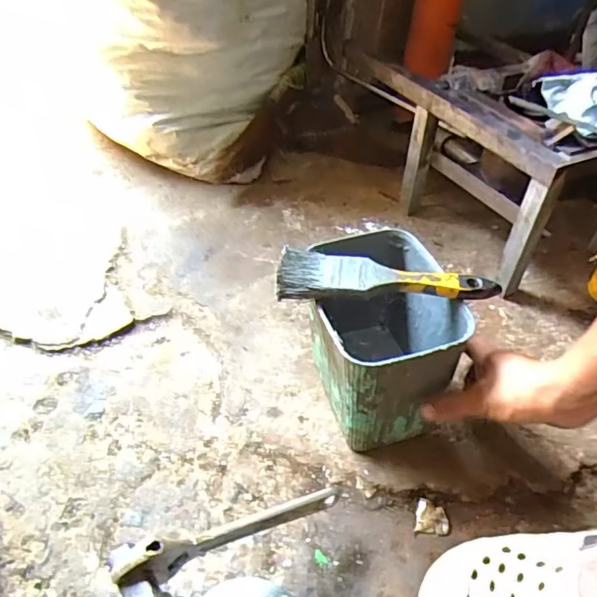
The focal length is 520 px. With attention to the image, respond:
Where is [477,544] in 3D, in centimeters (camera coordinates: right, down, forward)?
(15.3, 21.0, 44.3)

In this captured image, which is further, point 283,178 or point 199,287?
point 283,178

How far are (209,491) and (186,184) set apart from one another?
585mm

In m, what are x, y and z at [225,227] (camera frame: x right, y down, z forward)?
(-0.116, -0.112, 0.821)

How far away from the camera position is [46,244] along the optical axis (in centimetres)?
82.4

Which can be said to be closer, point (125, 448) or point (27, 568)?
point (27, 568)

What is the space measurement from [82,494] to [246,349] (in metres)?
0.235

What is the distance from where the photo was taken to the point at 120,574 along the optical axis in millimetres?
337

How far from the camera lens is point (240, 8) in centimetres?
79.9

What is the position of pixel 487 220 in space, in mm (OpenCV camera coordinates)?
(304, -126, 831)

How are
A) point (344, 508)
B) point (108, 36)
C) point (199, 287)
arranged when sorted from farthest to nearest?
point (108, 36) → point (199, 287) → point (344, 508)

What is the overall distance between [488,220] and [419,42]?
0.493 m

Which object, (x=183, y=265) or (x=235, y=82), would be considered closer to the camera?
(x=183, y=265)

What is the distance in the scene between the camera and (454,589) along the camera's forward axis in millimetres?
405

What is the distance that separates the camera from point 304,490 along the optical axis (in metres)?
0.516

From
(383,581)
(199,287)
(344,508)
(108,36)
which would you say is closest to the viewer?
(383,581)

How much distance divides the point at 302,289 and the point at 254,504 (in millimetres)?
221

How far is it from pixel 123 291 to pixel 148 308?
5.6cm

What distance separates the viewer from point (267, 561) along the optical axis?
1.530 feet

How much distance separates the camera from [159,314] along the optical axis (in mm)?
699

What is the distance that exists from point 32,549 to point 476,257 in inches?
25.66

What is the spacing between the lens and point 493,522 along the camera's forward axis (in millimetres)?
496

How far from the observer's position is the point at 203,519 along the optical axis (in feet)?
1.613
